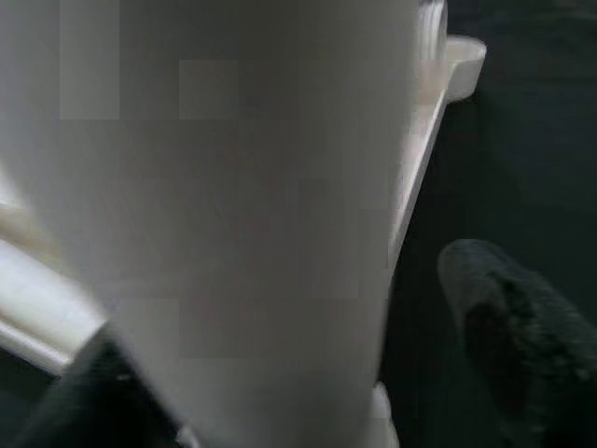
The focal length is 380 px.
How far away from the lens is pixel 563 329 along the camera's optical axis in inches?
2.41

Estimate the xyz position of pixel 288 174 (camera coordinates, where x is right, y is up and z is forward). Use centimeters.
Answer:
(-0.1, 0.5, 4.3)

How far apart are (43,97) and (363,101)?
5.9cm

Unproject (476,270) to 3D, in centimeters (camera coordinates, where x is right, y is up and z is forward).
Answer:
(3.8, -1.1, 7.9)

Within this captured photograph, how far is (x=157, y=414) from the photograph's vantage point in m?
0.068

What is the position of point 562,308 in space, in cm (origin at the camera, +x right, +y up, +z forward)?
(4.7, -1.5, 6.6)

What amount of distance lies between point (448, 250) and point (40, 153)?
0.090m

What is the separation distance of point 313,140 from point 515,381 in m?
0.054

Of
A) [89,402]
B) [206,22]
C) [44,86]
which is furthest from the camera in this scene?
[44,86]

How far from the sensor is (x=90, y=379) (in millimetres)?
60

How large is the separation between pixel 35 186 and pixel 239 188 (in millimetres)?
55

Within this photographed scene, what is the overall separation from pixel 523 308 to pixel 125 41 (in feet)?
0.262

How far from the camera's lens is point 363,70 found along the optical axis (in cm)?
5.9

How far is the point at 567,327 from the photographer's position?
62 millimetres

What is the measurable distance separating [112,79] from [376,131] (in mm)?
46

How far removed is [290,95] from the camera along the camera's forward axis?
0.136ft

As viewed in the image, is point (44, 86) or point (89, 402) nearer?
point (89, 402)

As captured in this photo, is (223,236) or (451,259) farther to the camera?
(451,259)

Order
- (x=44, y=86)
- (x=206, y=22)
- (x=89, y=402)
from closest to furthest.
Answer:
(x=206, y=22), (x=89, y=402), (x=44, y=86)

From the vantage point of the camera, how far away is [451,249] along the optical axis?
93 millimetres

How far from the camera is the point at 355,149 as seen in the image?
0.188 feet

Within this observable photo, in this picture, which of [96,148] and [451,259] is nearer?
[96,148]

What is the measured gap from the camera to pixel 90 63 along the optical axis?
69mm
